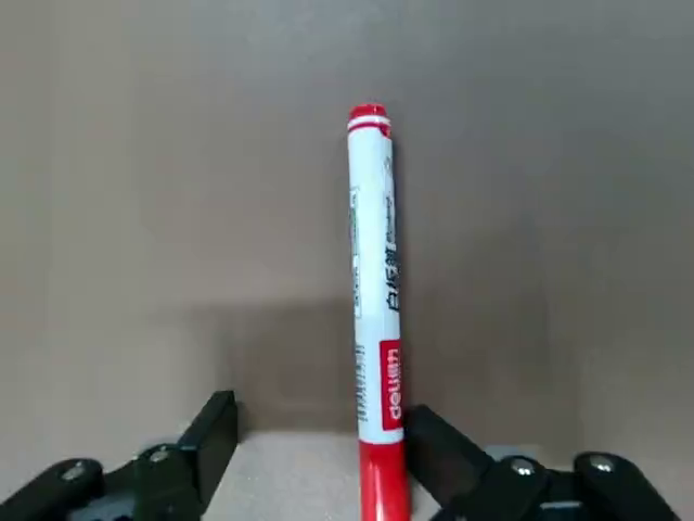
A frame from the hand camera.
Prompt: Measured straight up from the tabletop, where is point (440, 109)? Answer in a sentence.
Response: Relative to the tabletop, the height of point (440, 109) is 0.0 cm.

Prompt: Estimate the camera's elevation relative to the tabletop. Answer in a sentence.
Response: The lens's height over the tabletop is 14.7 cm.

